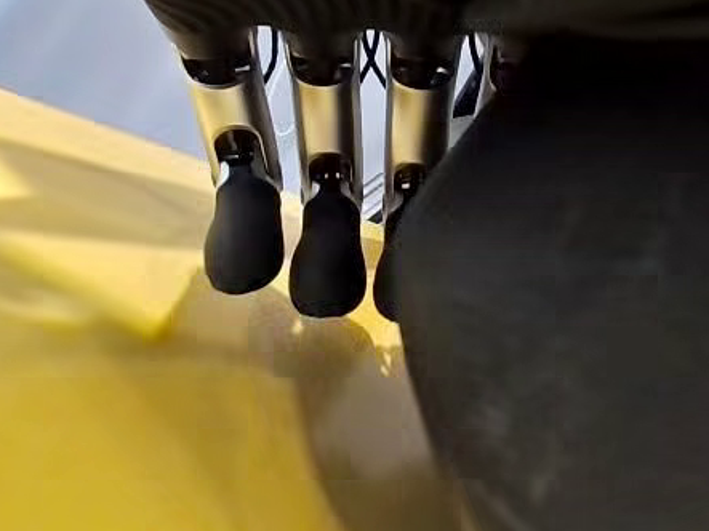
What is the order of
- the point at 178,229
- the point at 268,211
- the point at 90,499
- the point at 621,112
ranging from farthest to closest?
1. the point at 178,229
2. the point at 268,211
3. the point at 90,499
4. the point at 621,112

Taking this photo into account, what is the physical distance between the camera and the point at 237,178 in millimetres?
116

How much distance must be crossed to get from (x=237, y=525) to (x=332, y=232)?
0.065 m

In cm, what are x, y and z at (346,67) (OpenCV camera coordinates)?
(-0.2, -4.5, 11.6)

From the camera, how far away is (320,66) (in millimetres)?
110

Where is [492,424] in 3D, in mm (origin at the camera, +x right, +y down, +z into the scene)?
(17, 20, 62)

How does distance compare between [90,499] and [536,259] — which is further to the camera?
[90,499]

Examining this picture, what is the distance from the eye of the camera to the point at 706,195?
54 millimetres

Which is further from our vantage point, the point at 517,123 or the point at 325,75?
the point at 325,75

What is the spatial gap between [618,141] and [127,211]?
0.163 m

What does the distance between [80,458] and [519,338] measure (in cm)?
7.9

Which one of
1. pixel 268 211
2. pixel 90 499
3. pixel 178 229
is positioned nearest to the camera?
pixel 90 499

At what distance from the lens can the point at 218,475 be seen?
0.104 meters

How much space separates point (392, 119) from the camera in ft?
0.406

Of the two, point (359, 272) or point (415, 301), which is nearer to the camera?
point (415, 301)

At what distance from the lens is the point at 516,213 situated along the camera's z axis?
64 millimetres

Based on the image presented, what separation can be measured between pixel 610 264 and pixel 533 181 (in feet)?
0.047

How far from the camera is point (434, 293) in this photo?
0.069 m

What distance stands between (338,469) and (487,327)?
8.2cm

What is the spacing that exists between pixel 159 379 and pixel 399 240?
7.2 cm

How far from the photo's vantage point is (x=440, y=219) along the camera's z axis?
71 mm

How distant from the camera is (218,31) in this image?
0.088 m

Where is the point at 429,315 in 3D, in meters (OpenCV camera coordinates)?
(0.011, 0.007, 0.070)
